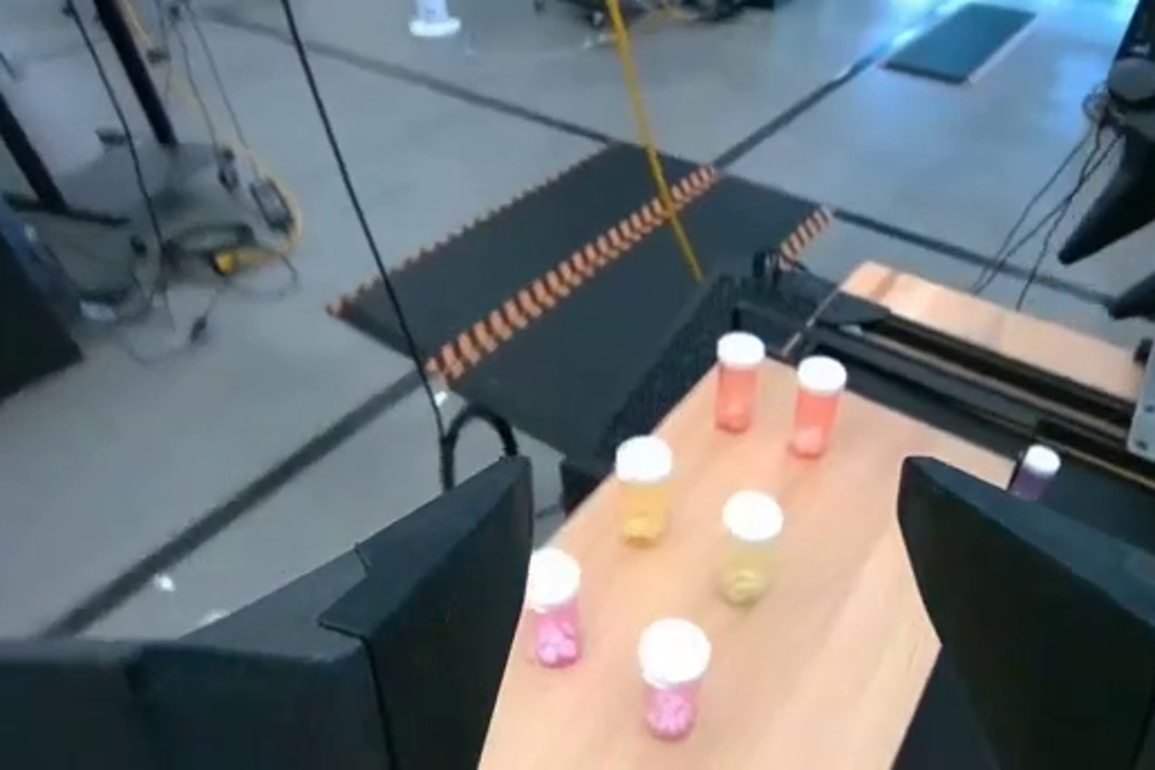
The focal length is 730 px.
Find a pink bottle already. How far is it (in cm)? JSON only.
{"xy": [556, 576], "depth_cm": 30.3}
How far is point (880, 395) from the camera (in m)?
0.69
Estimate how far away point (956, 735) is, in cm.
45.2
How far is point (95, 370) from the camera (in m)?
2.01
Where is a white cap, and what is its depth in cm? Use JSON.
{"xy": [674, 648], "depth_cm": 28.1}
